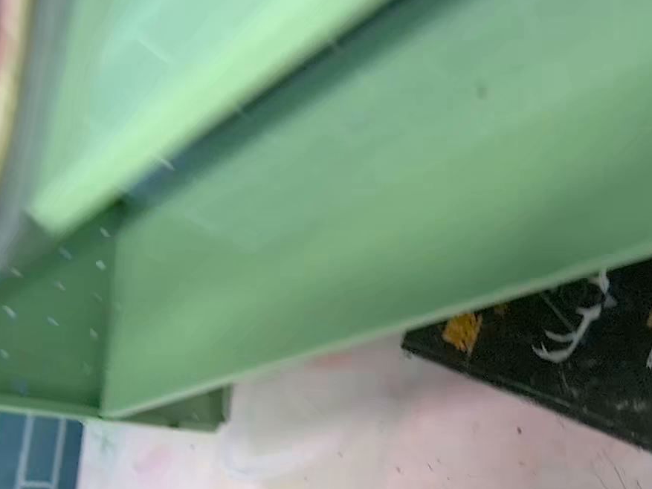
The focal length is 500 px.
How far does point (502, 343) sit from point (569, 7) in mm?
186

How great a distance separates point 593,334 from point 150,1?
0.27 m

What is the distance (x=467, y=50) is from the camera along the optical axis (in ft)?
0.94

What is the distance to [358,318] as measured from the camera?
0.28 m

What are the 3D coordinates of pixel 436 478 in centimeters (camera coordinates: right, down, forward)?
(8.1, 15.9, 33.7)

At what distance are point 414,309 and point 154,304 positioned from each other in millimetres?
253

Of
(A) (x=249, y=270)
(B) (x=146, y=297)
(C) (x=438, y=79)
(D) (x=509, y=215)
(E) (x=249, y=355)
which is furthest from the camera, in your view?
(B) (x=146, y=297)

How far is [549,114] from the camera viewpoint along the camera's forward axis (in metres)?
0.24

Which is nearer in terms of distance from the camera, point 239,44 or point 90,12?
point 239,44

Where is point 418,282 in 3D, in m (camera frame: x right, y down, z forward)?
(0.049, 0.020, 0.257)

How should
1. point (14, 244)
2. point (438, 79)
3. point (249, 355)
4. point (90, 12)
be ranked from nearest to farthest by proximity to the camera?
point (14, 244) < point (90, 12) < point (438, 79) < point (249, 355)

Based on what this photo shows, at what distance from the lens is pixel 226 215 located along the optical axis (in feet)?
1.31

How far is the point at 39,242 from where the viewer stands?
18.0 cm

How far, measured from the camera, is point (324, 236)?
0.32 meters

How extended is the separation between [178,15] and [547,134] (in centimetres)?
16.6

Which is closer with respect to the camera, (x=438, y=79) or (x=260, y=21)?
(x=260, y=21)

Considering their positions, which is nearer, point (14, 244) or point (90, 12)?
point (14, 244)

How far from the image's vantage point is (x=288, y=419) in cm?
46.2

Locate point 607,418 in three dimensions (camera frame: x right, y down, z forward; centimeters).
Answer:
(16.7, 9.5, 26.4)

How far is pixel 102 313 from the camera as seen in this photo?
0.47 metres

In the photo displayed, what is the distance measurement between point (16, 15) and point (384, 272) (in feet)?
0.57

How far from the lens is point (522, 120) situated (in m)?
0.25

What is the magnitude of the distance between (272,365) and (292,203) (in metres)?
0.10
